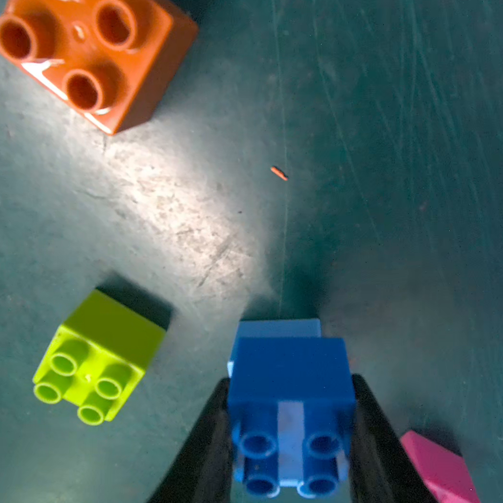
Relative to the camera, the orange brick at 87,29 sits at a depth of 74 mm.
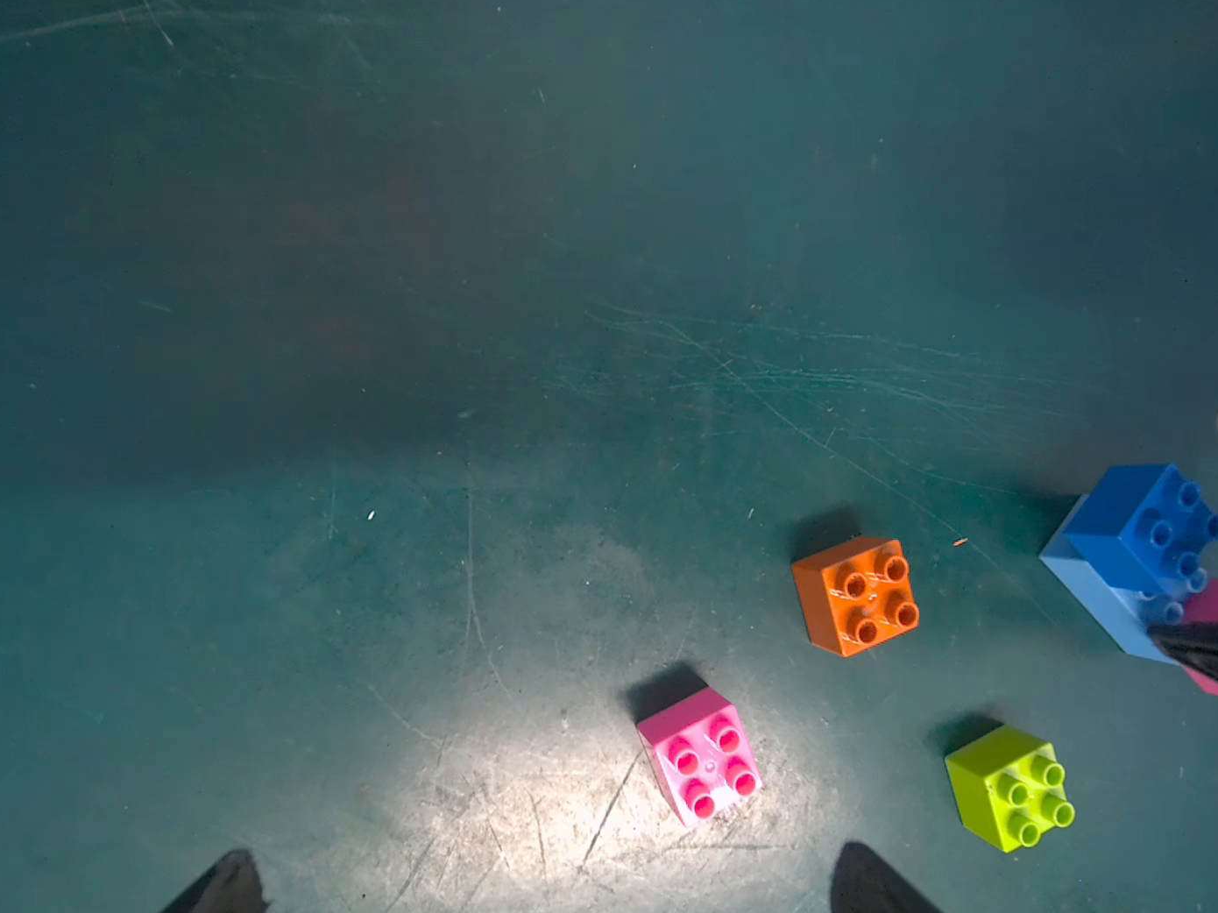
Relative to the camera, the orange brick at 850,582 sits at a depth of 201 mm.
